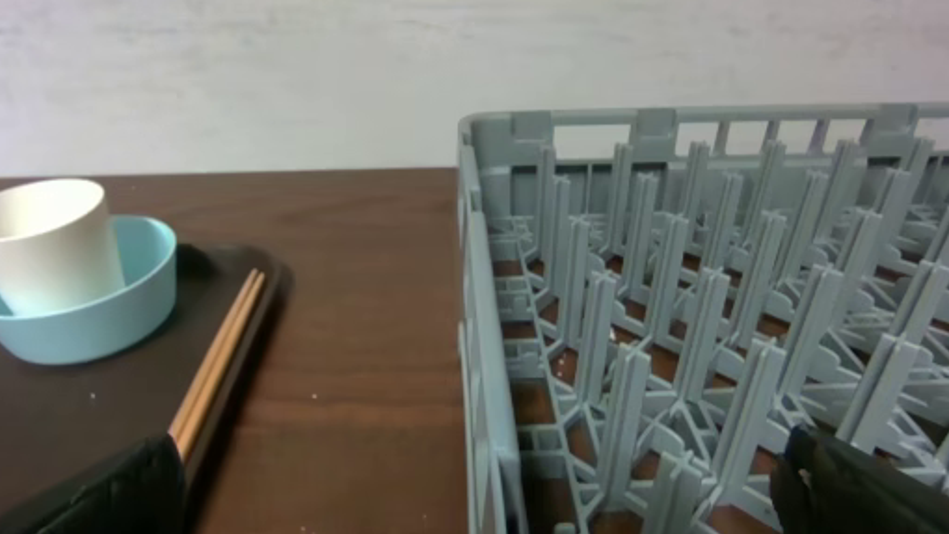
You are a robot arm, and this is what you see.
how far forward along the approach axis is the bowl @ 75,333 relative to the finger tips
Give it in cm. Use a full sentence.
Measured along the approach axis, the fingertips are short of the bowl @ 75,333 by 22.2 centimetres.
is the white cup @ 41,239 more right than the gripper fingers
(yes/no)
no
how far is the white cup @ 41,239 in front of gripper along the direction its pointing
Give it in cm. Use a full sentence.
Moving straight along its axis, the tool tip reaches the level of the white cup @ 41,239 after 22.2 centimetres.
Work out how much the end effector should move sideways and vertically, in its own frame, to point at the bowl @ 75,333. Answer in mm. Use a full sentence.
The alignment correction needed for the bowl @ 75,333 in the tool frame is 227 millimetres to the left and 108 millimetres down.
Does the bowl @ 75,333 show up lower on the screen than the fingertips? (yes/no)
No.
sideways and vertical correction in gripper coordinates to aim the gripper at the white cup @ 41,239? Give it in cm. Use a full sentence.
Aligning the claw with the white cup @ 41,239 in the gripper's frame takes 22.9 centimetres to the left and 5.0 centimetres down.
